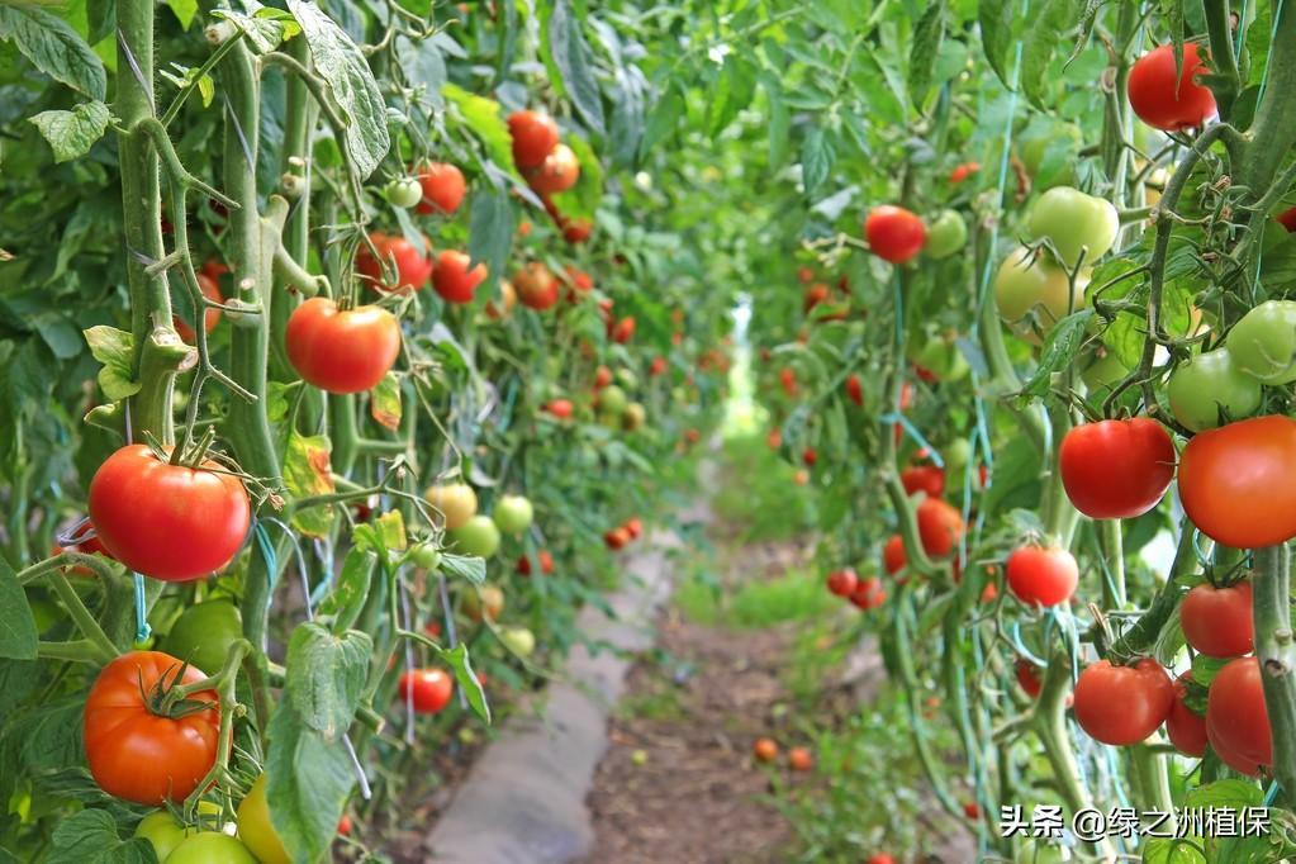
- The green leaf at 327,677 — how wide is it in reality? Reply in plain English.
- The green leaf at 327,677 is approximately 4.2 centimeters in width.
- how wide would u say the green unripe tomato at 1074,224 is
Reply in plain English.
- In reality, the green unripe tomato at 1074,224 is 5.8 centimeters wide.
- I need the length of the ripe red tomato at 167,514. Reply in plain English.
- The longest visible dimension of the ripe red tomato at 167,514 is 8.4 centimeters.
